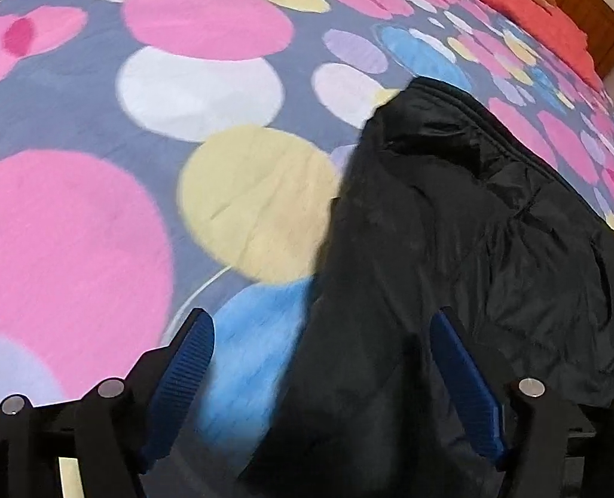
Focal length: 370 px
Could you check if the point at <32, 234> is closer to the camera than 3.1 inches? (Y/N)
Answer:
N
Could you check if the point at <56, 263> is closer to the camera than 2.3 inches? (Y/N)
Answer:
N
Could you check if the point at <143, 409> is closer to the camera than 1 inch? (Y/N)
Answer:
N
